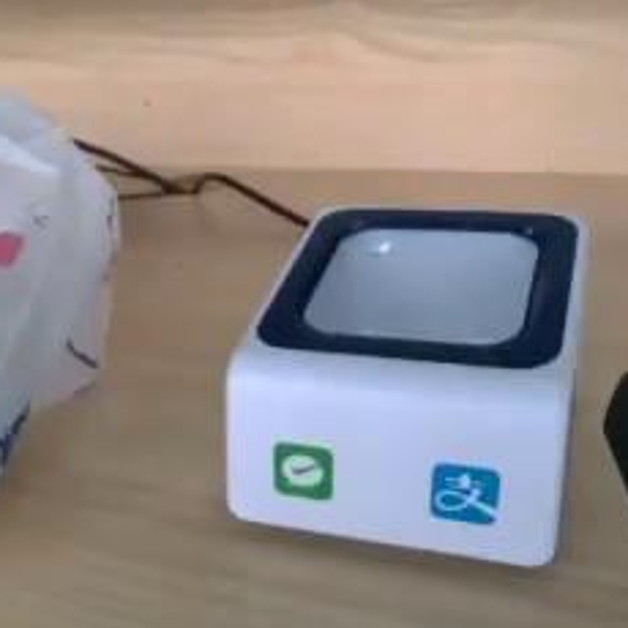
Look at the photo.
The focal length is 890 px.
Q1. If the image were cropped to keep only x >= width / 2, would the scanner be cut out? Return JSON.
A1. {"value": "no"}

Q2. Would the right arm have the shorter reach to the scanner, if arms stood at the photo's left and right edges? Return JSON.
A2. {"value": "yes"}

